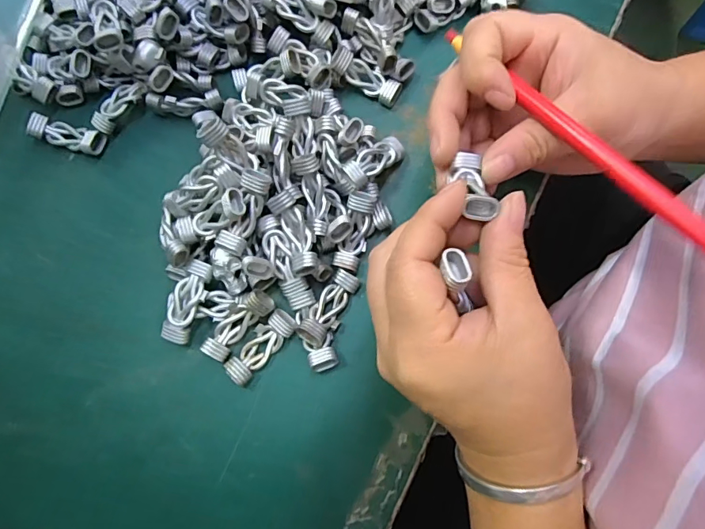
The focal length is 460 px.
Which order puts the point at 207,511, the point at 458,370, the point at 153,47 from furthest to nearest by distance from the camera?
the point at 153,47
the point at 207,511
the point at 458,370

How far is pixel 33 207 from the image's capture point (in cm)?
27.9

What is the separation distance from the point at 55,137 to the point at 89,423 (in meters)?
0.173

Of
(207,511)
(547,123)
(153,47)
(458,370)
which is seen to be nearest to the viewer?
(458,370)

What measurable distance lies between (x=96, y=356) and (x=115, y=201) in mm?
93

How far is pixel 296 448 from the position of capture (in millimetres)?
245

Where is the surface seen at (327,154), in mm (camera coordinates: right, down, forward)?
(-14, -63, 261)

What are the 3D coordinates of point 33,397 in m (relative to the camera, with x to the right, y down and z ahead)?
(-0.176, 0.073, 0.251)

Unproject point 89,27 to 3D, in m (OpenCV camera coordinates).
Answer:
(-0.156, -0.141, 0.270)

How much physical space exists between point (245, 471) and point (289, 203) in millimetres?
144

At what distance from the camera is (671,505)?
160 millimetres

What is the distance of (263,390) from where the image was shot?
25.0 cm

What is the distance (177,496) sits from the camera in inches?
9.40

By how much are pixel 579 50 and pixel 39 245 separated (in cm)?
31.0

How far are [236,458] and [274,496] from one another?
2.8 cm

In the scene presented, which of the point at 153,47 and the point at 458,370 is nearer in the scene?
the point at 458,370

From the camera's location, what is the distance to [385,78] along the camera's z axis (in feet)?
0.922

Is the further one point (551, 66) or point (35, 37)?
point (35, 37)

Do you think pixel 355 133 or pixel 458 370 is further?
pixel 355 133

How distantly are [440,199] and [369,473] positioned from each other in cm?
15.2

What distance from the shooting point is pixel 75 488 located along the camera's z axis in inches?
9.47

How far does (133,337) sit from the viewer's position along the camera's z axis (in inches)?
10.13

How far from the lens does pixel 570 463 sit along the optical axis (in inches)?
7.13
